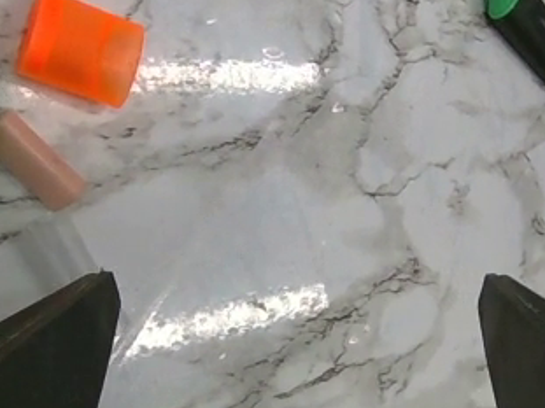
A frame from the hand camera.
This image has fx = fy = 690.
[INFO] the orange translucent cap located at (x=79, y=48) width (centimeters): 3.1
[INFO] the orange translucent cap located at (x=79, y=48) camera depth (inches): 7.7
